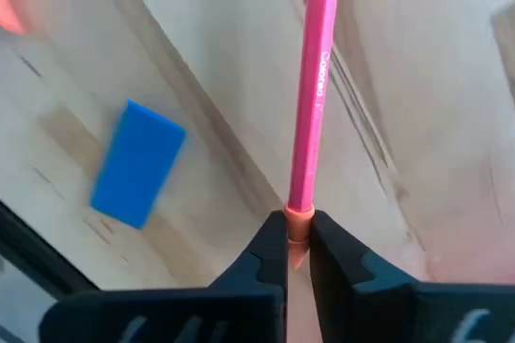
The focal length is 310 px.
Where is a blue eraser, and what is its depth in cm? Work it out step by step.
Position in the image: (138, 165)
Endpoints: (106, 152), (165, 181)
Size in pixels = √((165 - 106)² + (181 - 152)²) = 66 px
Physical size ≈ 2.3 cm
Distance from the camera = focal length × physical size / size in pixels = 310 × 2.3 / 66 = 10.8 cm
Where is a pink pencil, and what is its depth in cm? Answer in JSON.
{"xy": [312, 106], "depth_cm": 8.6}
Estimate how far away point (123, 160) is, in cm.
11.1
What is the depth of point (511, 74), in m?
0.101
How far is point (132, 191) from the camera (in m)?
0.116
